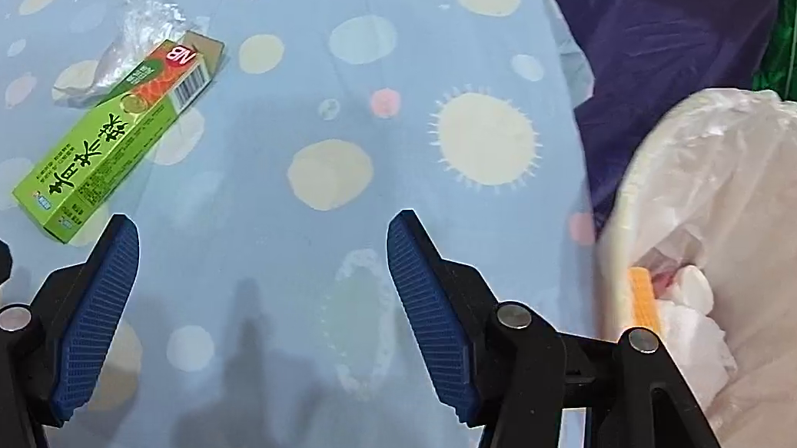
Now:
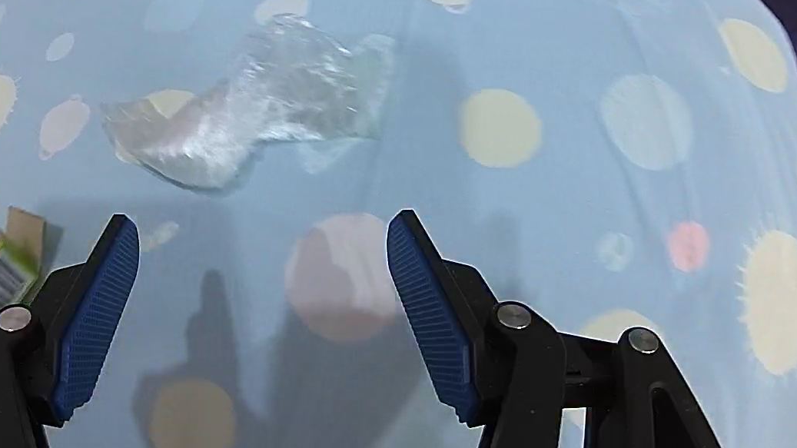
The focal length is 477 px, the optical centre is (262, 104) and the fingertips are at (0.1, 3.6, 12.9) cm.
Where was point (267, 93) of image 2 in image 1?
[137, 42]
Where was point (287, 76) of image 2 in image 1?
[150, 31]
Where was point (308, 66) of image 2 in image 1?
[163, 27]
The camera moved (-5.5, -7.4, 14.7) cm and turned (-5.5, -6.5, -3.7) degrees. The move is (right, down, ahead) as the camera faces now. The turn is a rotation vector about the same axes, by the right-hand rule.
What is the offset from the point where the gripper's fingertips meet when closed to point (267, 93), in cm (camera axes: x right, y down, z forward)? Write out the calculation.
Same point in image 1: (137, 42)
Lens distortion: small
Corrected for the turn = (137, 42) rotated by (5.5, 6.5, 3.7) degrees = (197, -10)
Shift in y = -10 - 93 = -103 px
Pixels from centre = -10 - 104 = -114 px
Depth = (focal length · move down - pixels from centre · move ahead) / shift = (477 · (-7.4) - (-114) · 14.7) / (-103) = (-3529.8 - (-1675.8)) / (-103) = -1854 / (-103) = 18.0 cm
Right of the camera = (x - centre x) · depth / focal length = (267 - 262) · 18.0 / 477 = 0.2 cm
Down from the camera = (y - centre y) · depth / focal length = (93 - 104) · 18.0 / 477 = -0.4 cm
From the fingertips = (right, down, depth) - fingertips = (0.2, -0.4, 18.0) - (0.1, 3.6, 12.9) = (0.1, -4.0, 5.1) cm
Between the fingers? no
